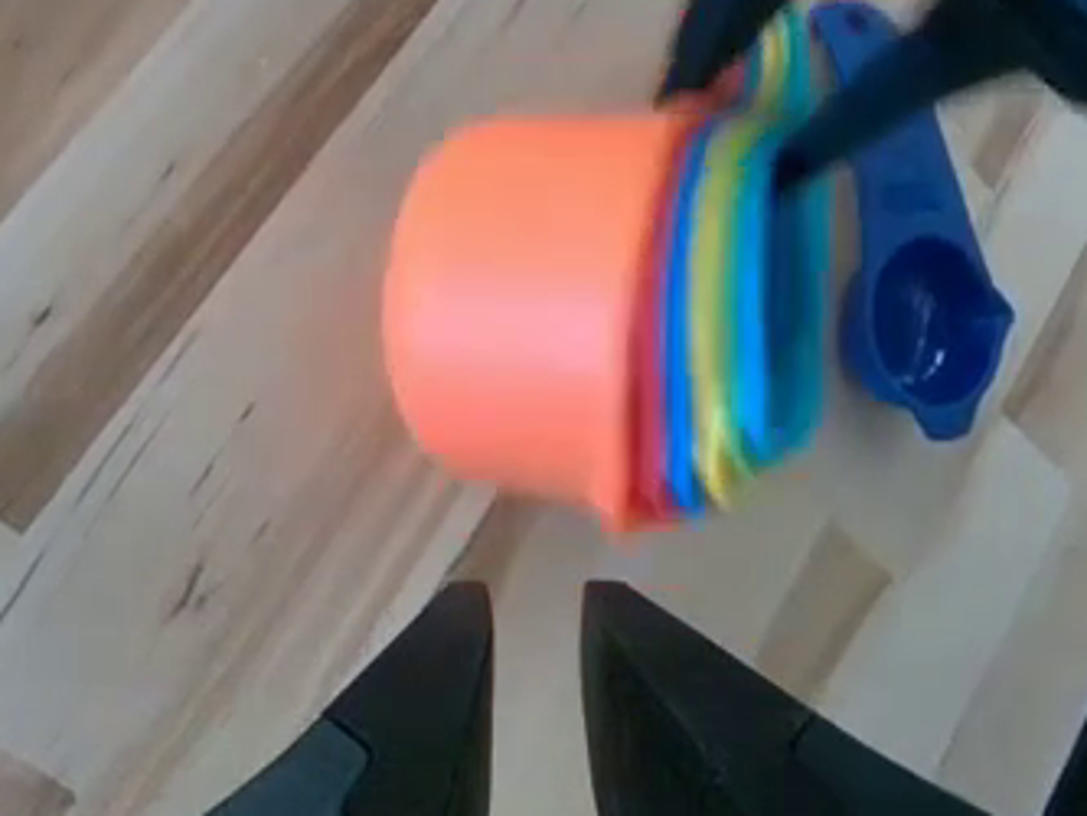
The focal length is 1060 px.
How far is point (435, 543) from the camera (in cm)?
26.8
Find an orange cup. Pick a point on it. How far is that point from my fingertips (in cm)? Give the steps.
Where the fingertips would meet: pixel (549, 634), depth ≈ 11.0 cm
Orange cup: pixel (527, 233), depth ≈ 19.3 cm
Ahead = object depth - fingertip depth = 19.3 - 11.0 = 8.3 cm
Right of the fingertips ≈ 0.4 cm
Down from the fingertips ≈ -5.9 cm
Total distance = sqrt(ahead^2 + right^2 + down^2) = sqrt(8.3^2 + 0.4^2 + (-5.9)^2) = 10.2 cm
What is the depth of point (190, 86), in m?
0.246
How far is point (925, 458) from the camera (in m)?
0.333
